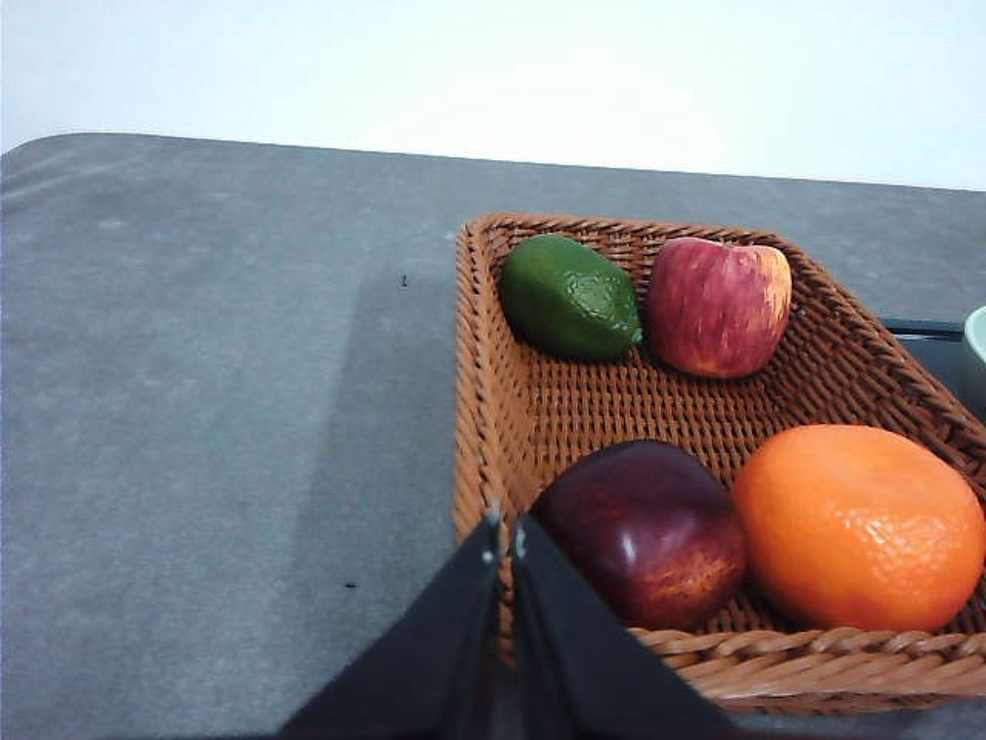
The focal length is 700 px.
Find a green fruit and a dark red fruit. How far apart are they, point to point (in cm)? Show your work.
Green fruit: pixel (570, 298), depth ≈ 35.0 cm
Dark red fruit: pixel (647, 532), depth ≈ 19.9 cm
Gap in the image plane ≈ 8.3 cm
Depth gap = 35.0 − 19.9 = 15.1 cm
Straight-line distance = √(gap in the image plane² + depth gap²) = √(8.3² + 15.1²) = 17.2 cm
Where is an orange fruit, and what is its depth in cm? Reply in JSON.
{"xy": [861, 529], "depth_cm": 20.9}
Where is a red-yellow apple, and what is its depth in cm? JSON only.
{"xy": [720, 306], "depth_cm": 33.3}
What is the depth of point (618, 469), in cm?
21.5
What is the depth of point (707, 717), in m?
0.071
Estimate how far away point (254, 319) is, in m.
0.406
